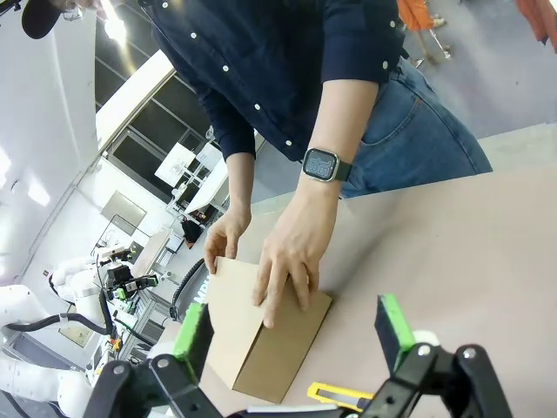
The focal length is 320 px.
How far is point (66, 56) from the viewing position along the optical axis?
2075 mm

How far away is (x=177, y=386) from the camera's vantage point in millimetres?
90

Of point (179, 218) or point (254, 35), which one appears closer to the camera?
point (254, 35)

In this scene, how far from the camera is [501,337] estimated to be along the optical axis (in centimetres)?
23.3

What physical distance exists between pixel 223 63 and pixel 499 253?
0.539m

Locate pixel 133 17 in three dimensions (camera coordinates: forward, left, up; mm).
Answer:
(4793, 2816, 3847)

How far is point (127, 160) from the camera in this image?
5.722m

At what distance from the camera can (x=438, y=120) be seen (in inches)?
20.41

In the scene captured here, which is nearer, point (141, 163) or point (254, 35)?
point (254, 35)

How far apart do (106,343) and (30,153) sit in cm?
220.7

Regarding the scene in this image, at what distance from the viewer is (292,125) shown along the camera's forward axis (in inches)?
23.71

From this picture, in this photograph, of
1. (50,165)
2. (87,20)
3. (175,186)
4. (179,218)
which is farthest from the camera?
(179,218)

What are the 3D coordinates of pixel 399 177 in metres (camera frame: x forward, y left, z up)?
(0.586, -0.238, 0.076)

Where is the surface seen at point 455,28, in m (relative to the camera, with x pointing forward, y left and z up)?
(2.249, -1.669, 1.766)

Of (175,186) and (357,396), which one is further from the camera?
(175,186)

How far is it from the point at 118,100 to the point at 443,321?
21.955 ft

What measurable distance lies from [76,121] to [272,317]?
13.746 ft

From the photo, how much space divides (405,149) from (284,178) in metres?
3.078

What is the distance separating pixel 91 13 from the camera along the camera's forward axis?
1902 mm

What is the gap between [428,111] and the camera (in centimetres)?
51.5

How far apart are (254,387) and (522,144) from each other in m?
1.576

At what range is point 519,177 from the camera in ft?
1.017

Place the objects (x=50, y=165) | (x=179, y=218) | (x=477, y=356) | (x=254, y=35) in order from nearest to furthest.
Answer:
1. (x=477, y=356)
2. (x=254, y=35)
3. (x=50, y=165)
4. (x=179, y=218)
